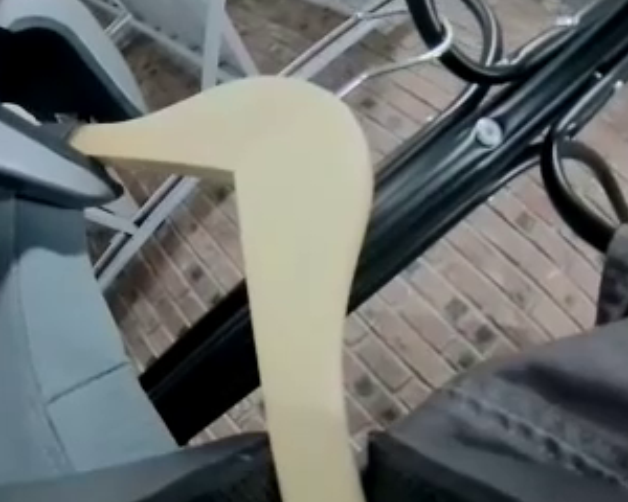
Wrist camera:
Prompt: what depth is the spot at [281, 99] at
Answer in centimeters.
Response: 11.1 cm, roughly.

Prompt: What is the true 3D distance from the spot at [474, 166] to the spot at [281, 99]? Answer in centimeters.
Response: Roughly 9.0 cm.

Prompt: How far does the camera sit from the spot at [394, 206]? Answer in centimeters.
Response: It's 14.3 cm away.

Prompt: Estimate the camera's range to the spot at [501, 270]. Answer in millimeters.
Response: About 565 mm from the camera.

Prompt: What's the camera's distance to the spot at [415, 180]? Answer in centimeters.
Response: About 14.2 cm.

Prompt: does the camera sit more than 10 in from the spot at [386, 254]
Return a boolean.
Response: false

